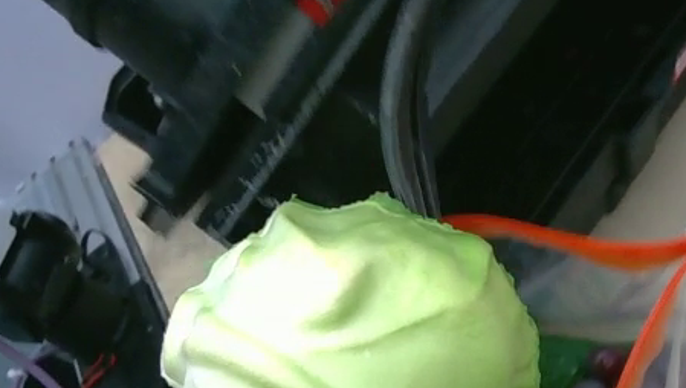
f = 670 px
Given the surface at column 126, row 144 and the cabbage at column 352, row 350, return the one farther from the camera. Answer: The surface at column 126, row 144.
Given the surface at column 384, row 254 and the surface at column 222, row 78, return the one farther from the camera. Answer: The surface at column 222, row 78.
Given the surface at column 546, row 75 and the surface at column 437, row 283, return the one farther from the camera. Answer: The surface at column 546, row 75.
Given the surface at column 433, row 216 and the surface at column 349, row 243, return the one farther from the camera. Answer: The surface at column 433, row 216.
